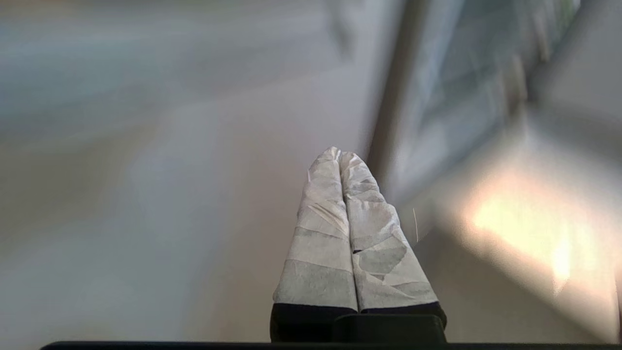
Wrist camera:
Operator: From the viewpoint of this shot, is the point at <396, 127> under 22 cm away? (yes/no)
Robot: No.
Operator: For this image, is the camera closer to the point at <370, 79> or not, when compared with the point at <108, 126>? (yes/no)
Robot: No.
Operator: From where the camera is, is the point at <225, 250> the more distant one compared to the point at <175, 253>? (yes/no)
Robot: Yes.
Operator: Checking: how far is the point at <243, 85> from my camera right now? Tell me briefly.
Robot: 21.5 cm from the camera.
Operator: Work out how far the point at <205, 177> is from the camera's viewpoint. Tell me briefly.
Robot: Roughly 23.3 cm.
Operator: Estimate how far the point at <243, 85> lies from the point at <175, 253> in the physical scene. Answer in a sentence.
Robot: It's about 14.2 cm.
